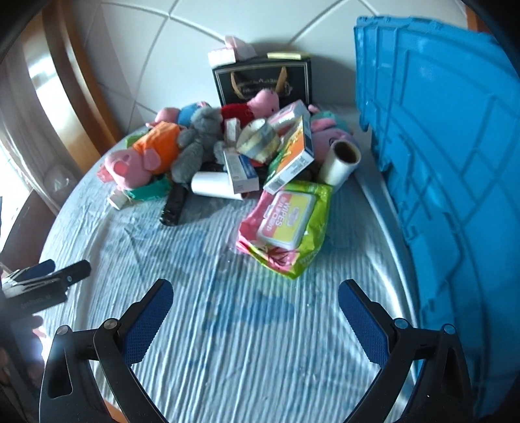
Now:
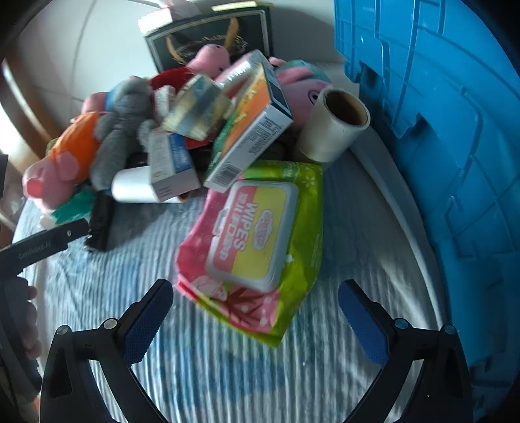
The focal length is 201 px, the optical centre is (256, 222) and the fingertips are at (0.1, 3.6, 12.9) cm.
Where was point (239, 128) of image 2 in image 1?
[286, 160]
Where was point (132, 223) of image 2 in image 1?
[201, 209]
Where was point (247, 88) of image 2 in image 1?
[291, 134]
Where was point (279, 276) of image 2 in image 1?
[299, 241]
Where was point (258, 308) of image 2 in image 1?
[285, 257]
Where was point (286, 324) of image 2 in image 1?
[300, 271]
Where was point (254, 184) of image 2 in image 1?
[290, 192]
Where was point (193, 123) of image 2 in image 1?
[258, 151]
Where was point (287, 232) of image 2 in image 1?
[306, 219]
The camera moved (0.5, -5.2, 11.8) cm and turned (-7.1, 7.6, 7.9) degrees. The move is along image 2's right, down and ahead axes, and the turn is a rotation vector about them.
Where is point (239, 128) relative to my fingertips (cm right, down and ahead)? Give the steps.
In image 1: (286, 160)
Lens distortion: too large to triangulate
Estimated depth ~ 12.7 cm
Right of the camera ~ -1.1 cm
Down from the camera ~ -6.5 cm
Offset = (right, down, depth) - fingertips = (-1.1, -6.5, 12.7) - (0.1, 3.6, 12.9) = (-1.2, -10.1, -0.2) cm
Would closing now pinch that exact spot? no
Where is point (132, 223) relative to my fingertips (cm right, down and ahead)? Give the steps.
In image 1: (201, 209)
Lens distortion: too large to triangulate
Estimated depth ~ 22.0 cm
Right of the camera ~ -15.7 cm
Down from the camera ~ 0.1 cm
Offset = (right, down, depth) - fingertips = (-15.7, 0.1, 22.0) - (0.1, 3.6, 12.9) = (-15.8, -3.5, 9.1) cm
Would closing now pinch that exact spot? no
